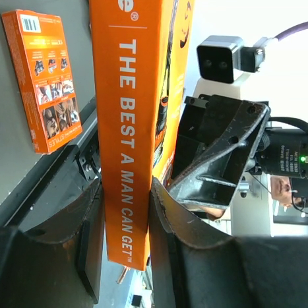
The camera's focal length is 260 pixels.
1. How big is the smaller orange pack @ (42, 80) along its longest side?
approx. 17.6cm
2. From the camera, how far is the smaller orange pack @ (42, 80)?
approx. 32.8cm
